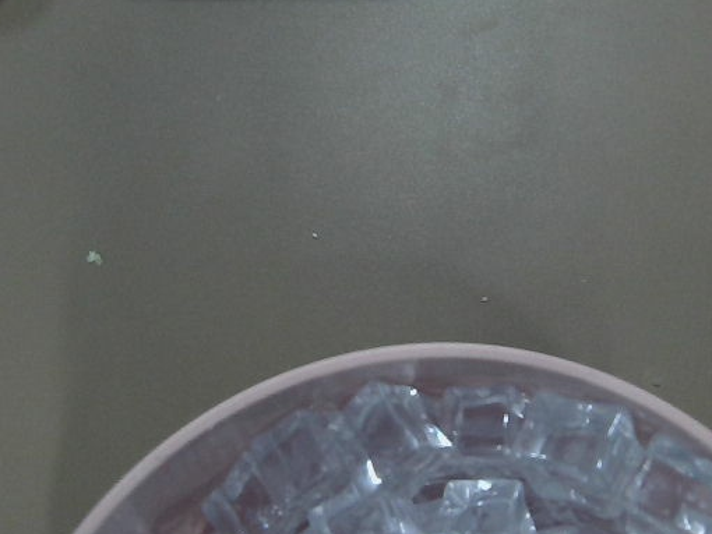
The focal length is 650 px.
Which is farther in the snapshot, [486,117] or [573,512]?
[486,117]

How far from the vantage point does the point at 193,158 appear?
258 mm

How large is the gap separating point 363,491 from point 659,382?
5.42 inches

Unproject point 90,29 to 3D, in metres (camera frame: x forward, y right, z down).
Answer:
(0.267, -0.109, -0.097)

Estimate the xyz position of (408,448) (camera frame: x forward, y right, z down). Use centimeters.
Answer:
(17.0, 1.4, 4.8)

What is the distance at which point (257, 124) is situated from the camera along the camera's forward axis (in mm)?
261

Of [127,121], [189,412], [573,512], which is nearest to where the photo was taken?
[573,512]

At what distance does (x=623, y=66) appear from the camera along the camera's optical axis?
0.269 meters

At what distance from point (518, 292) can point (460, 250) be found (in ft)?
0.092

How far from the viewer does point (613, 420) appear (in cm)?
16.0

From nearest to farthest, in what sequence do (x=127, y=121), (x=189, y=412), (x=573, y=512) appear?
(x=573, y=512) → (x=189, y=412) → (x=127, y=121)

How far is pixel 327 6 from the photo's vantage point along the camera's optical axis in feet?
0.890

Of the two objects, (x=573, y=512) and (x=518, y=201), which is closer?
(x=573, y=512)

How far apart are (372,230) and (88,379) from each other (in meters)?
0.121

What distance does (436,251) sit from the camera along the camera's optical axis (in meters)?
0.253

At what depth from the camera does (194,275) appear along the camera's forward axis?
0.249 metres

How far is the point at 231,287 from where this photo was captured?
9.78 inches

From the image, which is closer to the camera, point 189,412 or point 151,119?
point 189,412

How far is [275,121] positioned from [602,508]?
182 mm

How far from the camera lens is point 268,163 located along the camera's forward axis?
25.8cm

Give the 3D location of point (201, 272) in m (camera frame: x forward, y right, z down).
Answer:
(0.249, -0.059, 0.002)

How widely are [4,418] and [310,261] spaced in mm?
127

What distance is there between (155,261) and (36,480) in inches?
3.56
